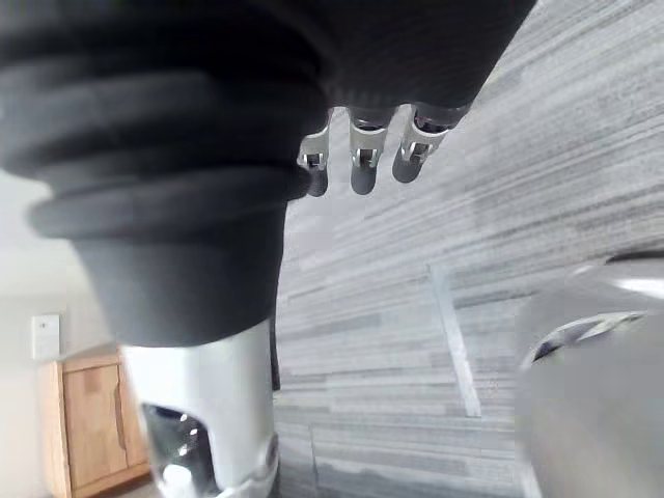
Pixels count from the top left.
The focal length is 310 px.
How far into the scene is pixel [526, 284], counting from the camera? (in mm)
555 mm
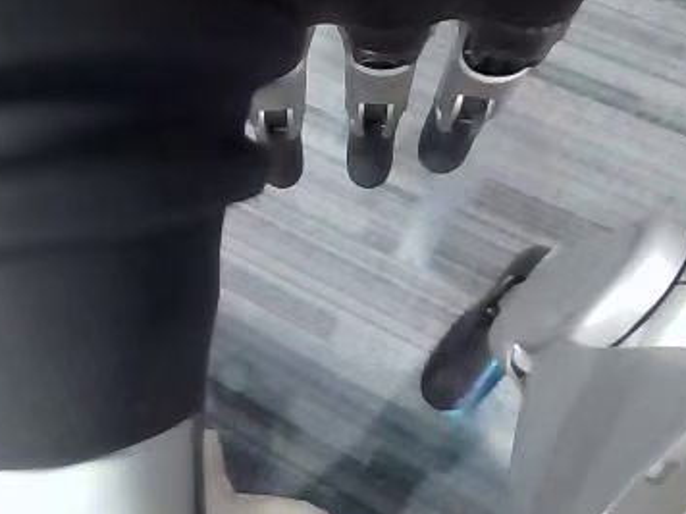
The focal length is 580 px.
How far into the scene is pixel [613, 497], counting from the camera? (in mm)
152 mm
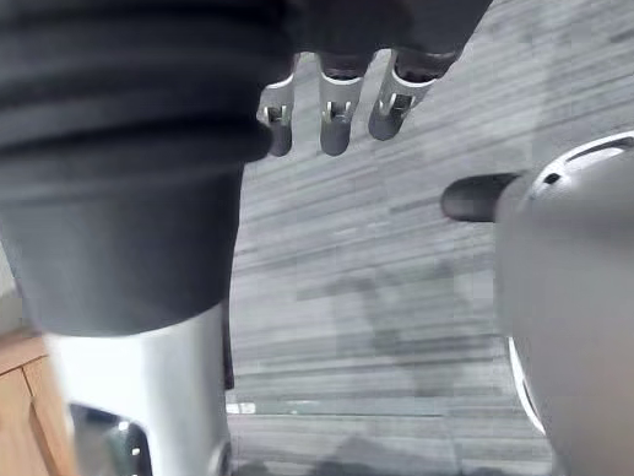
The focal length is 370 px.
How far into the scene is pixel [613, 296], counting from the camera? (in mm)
105 mm
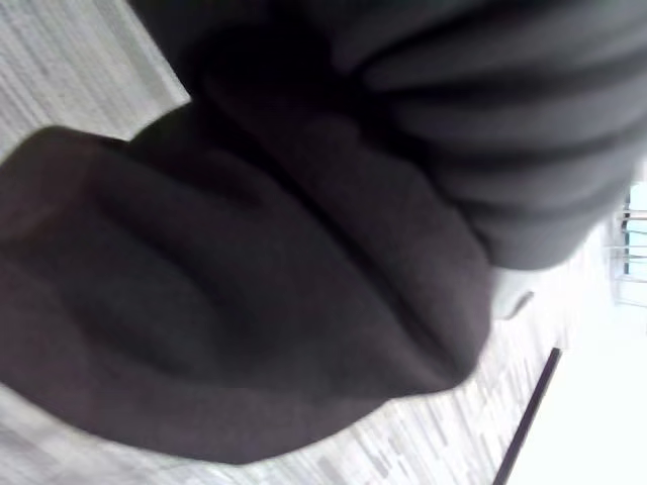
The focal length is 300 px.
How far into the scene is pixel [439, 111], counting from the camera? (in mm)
53 mm
